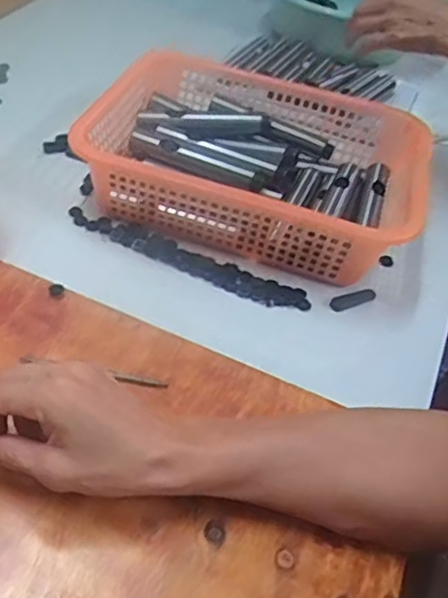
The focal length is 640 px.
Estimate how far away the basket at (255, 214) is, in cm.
68.6
